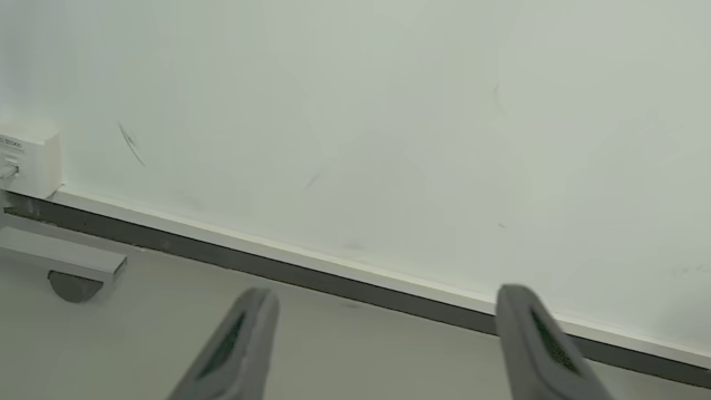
point (668,174) z-depth: 720 millimeters
which farther point (190,40) vs point (390,280): Point (390,280)
Distance (point (390,280), point (434,133)): 245 millimeters
point (309,363) camera range: 739 millimeters
point (434,133) distance from viewpoint: 736 millimeters
distance camera to point (227,27): 707 millimeters
depth of point (315,90): 730 millimeters
